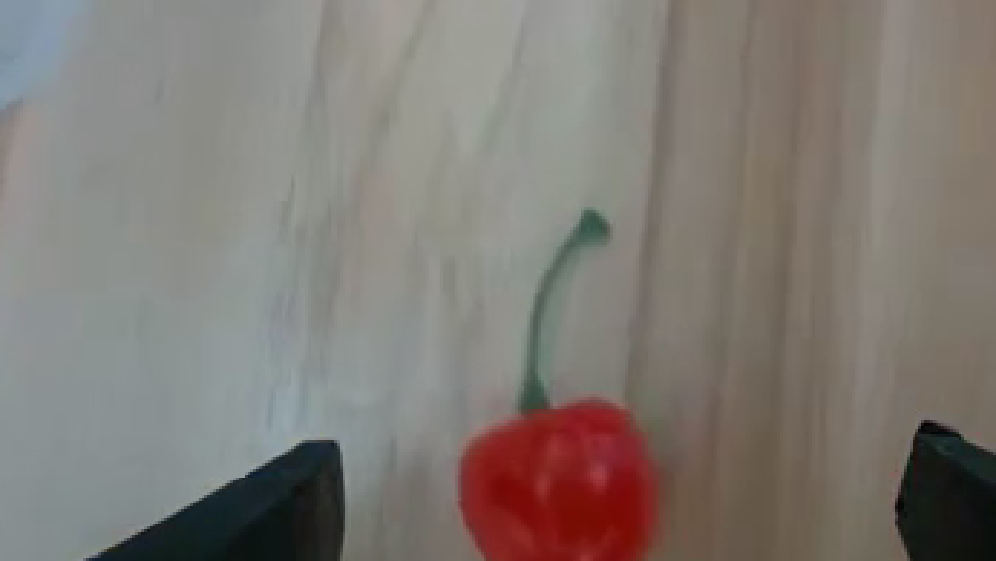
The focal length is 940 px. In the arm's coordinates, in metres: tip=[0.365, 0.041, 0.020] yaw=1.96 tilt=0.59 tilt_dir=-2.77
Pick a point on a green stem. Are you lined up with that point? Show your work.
Green stem: pixel (536, 335)
Where the gripper would land: (609, 481)
Gap right in the image ≈ -0.009 m
Gap up in the image ≈ 0.022 m
Image right, in the arm's axes = (cos(yaw), sin(yaw)) = (cos(1.96), sin(1.96)) = (-0.379, 0.925)
Image up, in the arm's axes = (-sin(yaw), cos(yaw)) = (-0.925, -0.379)
Move = gap right * image right + gap up * image up = -0.009 * (-0.379, 0.925) + 0.022 * (-0.925, -0.379) = (-0.017, -0.017) m
Target = tip + move = (0.365, 0.041) + (-0.017, -0.017) = (0.348, 0.024) m
Length of the move = sqrt((-0.017)^2 + (-0.017)^2) = 0.024 m
Lined up (within 0.02 m)? 0.024 >= 0.02, so no
